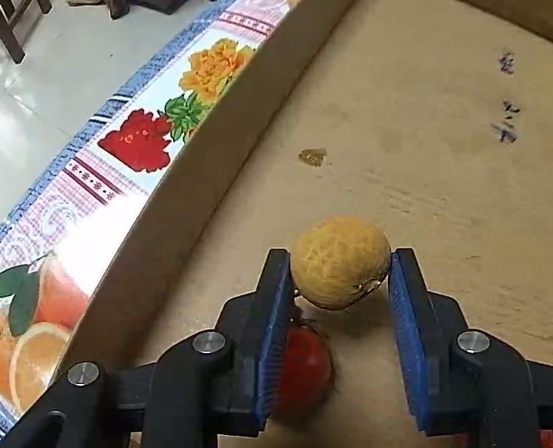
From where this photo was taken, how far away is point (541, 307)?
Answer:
14.7 cm.
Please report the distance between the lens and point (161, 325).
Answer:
15.4 cm.
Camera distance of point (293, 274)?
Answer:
11.8 cm.
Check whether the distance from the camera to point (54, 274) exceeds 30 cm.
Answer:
No.
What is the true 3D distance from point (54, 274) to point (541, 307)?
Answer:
20.1 cm.
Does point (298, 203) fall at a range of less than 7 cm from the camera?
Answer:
No.
